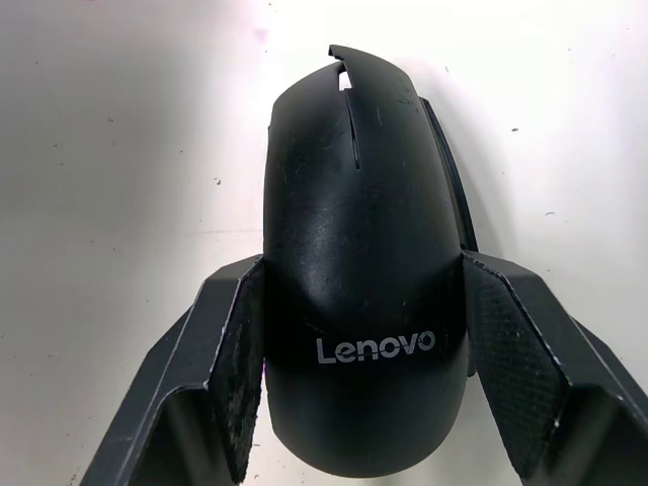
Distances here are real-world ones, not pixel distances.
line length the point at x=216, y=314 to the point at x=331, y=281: 0.027 m
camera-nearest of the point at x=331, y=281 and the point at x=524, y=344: the point at x=524, y=344
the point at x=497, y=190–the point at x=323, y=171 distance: 0.085 m
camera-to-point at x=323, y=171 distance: 0.095 m
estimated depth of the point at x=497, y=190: 0.149 m
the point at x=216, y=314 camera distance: 0.065 m
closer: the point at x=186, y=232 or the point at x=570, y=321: the point at x=570, y=321
